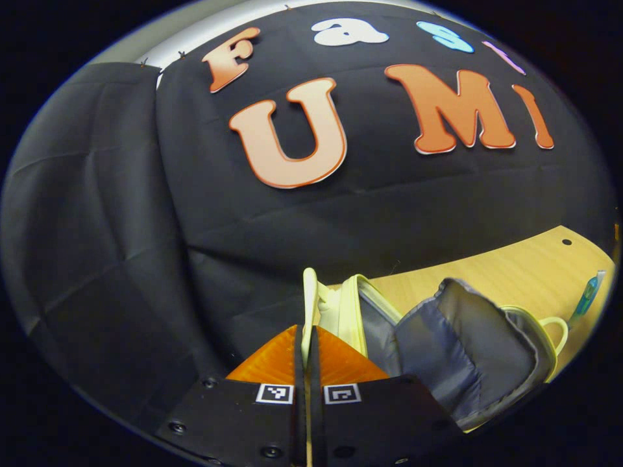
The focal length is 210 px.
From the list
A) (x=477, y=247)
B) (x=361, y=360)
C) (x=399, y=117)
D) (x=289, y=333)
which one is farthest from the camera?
(x=477, y=247)

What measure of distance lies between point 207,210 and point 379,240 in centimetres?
54.1

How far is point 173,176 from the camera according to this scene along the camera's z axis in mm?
567

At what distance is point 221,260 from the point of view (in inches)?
26.14

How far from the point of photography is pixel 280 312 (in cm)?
70.3

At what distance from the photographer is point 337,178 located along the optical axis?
0.518 m

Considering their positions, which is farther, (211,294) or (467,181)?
(211,294)

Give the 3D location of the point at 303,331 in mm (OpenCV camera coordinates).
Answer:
(-5, 79, 131)

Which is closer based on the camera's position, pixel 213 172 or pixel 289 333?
pixel 289 333

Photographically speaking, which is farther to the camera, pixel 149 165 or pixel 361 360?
pixel 149 165

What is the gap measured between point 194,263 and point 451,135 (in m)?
0.937

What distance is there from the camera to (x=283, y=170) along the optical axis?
1.720 ft

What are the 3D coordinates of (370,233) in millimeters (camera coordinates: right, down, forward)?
(166, -1, 570)

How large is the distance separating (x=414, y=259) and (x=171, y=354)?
3.131ft

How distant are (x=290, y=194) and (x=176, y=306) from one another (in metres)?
0.588

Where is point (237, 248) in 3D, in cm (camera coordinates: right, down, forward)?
(-23.8, 5.3, 64.1)

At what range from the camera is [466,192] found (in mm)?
470

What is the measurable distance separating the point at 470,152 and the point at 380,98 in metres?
0.303

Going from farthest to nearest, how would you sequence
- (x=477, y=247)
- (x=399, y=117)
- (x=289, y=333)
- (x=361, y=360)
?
(x=477, y=247)
(x=399, y=117)
(x=289, y=333)
(x=361, y=360)

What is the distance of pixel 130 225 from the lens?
473mm

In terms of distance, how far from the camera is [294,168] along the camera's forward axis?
1.701 ft

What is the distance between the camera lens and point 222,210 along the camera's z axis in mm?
595

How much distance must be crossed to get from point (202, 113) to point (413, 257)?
0.843 m
